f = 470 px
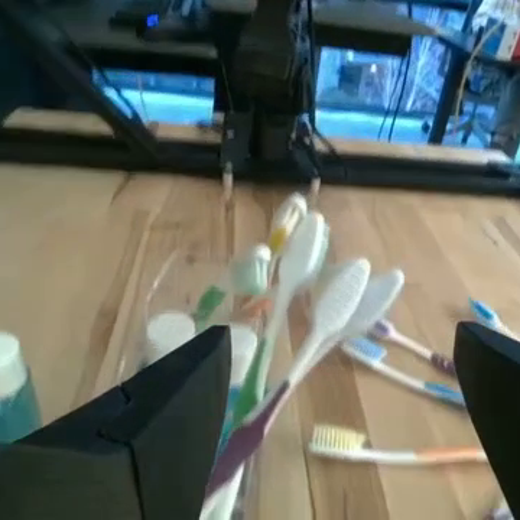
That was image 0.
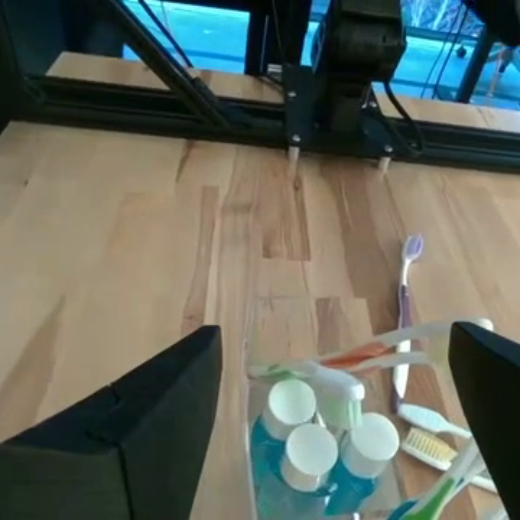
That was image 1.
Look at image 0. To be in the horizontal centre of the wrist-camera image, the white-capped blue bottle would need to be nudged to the right.
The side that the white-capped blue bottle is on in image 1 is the right.
